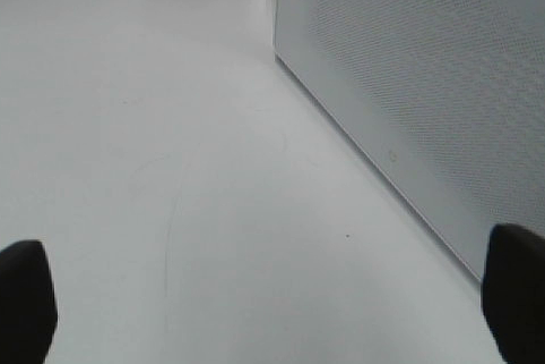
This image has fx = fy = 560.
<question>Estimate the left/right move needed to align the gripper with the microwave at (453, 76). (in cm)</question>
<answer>Should be 11.5 cm right.</answer>
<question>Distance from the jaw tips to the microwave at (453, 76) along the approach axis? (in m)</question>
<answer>The microwave at (453, 76): 0.231 m.</answer>
